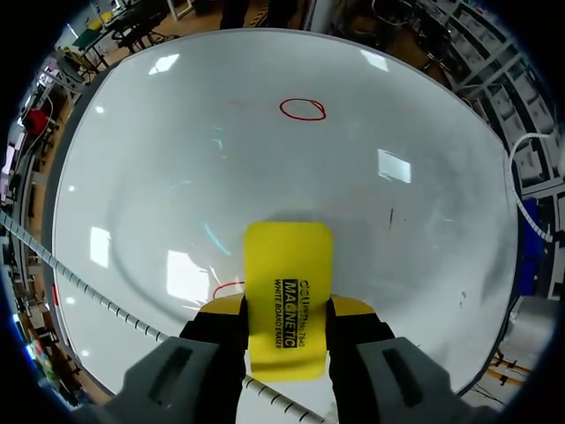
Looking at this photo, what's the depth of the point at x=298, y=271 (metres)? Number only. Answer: 0.094
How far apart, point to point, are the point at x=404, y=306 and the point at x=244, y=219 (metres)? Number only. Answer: 0.153
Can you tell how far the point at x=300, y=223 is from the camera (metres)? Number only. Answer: 0.099
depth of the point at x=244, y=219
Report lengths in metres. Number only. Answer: 0.126
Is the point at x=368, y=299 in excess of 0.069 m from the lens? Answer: Yes
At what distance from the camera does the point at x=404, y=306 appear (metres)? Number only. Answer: 0.125
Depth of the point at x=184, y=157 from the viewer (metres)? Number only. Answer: 0.128
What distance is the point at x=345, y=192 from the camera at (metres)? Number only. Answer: 0.132
